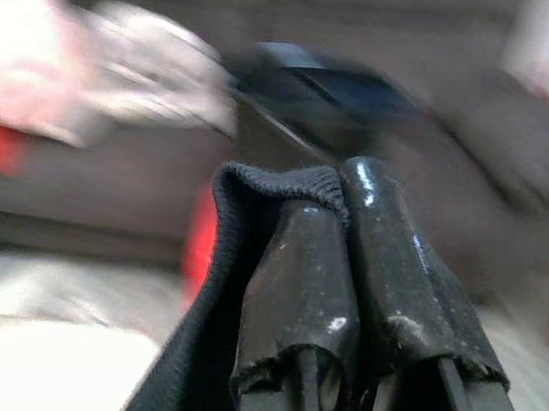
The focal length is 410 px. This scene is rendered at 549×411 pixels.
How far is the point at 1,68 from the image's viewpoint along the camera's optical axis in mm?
905

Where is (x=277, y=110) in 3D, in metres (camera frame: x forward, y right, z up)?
(0.597, 0.004, 0.138)

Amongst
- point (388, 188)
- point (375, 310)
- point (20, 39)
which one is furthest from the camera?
point (20, 39)

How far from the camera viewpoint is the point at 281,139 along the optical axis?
619 mm

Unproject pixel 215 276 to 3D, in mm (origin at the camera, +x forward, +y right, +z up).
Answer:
(82, -12, -14)

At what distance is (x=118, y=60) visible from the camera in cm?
99.1

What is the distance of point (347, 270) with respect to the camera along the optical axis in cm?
6.2

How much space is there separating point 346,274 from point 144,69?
3.475ft

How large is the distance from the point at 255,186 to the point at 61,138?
3.391 feet

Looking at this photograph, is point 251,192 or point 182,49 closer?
point 251,192

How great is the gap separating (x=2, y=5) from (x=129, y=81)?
13.23 inches

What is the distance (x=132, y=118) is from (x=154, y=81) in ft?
0.361

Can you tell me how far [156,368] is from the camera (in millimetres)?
81

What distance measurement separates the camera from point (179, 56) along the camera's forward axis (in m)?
1.042

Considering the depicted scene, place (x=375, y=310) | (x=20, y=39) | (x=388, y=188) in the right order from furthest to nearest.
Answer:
(x=20, y=39) > (x=388, y=188) > (x=375, y=310)

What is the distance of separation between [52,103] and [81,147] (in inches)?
4.72

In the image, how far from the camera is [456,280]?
66 millimetres

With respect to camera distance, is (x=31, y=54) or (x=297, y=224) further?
(x=31, y=54)

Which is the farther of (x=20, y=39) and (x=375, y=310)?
(x=20, y=39)

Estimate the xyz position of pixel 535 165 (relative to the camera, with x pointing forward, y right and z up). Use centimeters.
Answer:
(92.6, 58.9, 8.9)

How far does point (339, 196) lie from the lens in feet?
0.257

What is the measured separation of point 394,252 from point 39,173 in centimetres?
107.2

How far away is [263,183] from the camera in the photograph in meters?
0.081
